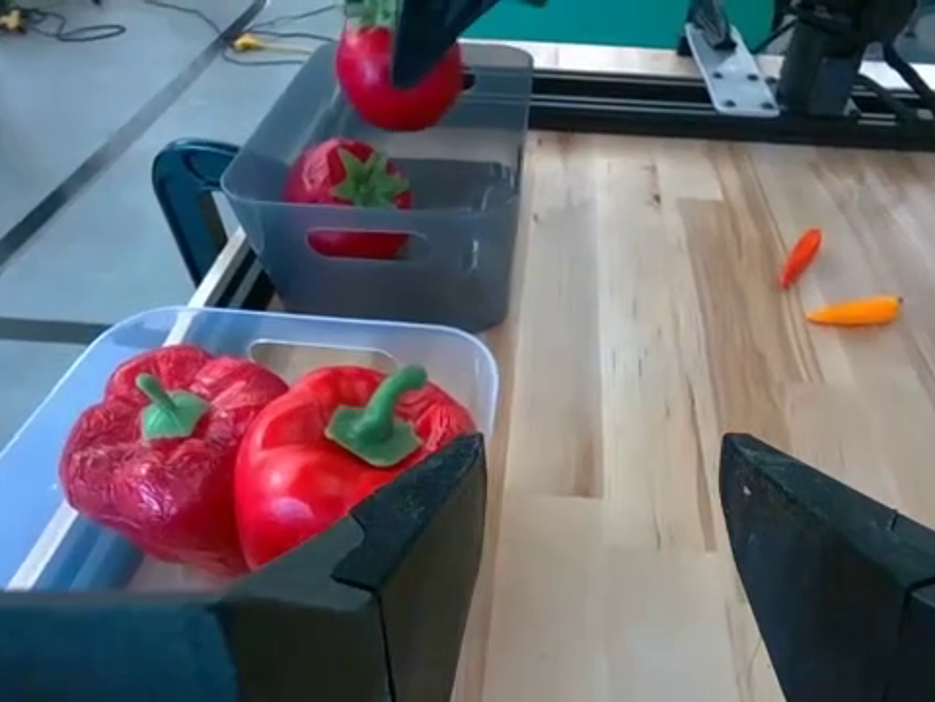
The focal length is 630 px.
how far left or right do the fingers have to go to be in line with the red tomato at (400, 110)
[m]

For the red tomato at (400, 110): 0.098 m to the left.

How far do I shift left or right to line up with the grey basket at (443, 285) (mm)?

Something like 66 mm to the left.

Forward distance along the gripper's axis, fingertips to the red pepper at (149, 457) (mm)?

Close to 71 mm.

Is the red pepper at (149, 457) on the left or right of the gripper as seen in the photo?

left

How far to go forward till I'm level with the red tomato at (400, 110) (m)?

0.287 m along the approach axis.

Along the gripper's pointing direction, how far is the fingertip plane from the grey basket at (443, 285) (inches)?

It's 8.4 in.

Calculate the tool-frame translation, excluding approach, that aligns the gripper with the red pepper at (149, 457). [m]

To line the gripper up with the red pepper at (149, 457) in its own frame, it should move 0.133 m to the left and 0.039 m down.

